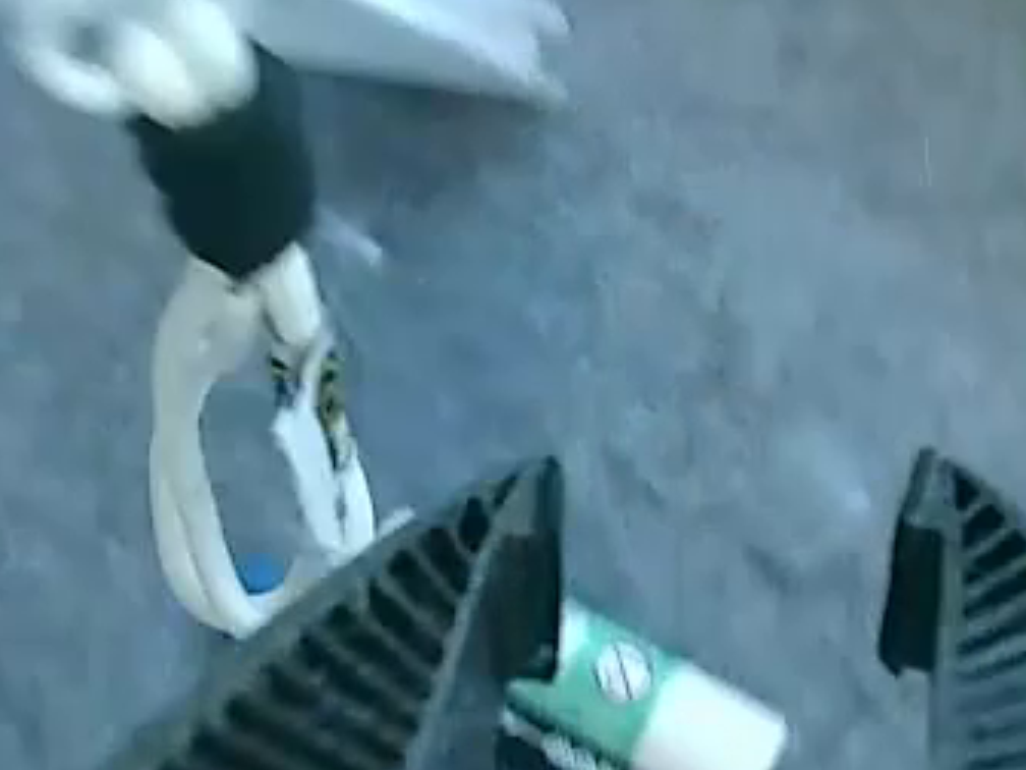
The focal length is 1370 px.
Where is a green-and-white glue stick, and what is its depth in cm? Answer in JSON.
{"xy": [621, 695], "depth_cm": 23.7}
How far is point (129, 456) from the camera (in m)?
0.280
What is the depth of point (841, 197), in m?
0.318
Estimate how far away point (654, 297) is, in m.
0.301
